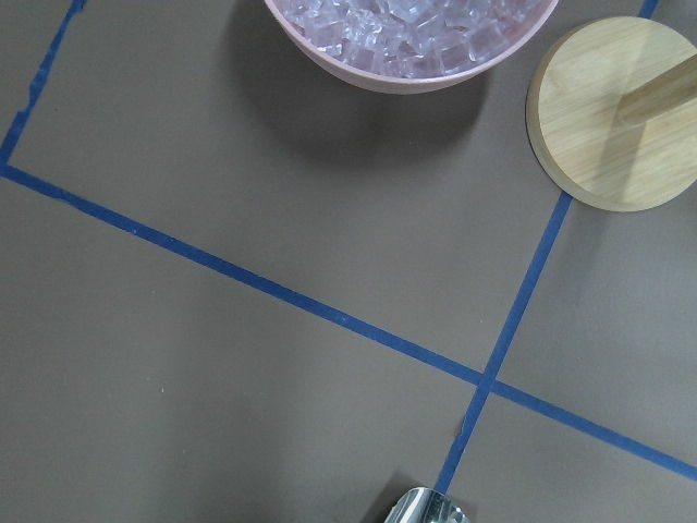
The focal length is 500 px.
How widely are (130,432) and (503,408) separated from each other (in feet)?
0.913

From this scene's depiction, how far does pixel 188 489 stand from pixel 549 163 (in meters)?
0.363

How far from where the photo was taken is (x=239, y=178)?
380 mm

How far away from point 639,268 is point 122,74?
42.3 cm

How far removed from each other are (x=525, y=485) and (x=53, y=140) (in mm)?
439

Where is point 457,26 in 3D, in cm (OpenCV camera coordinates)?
(7.3, -15.7, 33.8)

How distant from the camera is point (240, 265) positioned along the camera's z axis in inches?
14.86

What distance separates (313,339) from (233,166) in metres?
0.144

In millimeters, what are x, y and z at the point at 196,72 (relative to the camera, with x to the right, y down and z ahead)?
(-116, -142, 382)

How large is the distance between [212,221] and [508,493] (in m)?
0.302

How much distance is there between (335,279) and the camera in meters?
0.380

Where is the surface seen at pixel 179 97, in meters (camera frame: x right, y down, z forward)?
(-0.129, -0.123, 0.380)

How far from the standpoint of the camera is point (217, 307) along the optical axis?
0.376 meters

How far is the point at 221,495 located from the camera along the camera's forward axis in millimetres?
370

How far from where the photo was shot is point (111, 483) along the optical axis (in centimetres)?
36.7

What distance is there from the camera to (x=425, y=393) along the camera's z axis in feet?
1.244

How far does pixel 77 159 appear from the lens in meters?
0.375

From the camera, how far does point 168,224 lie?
1.234 ft
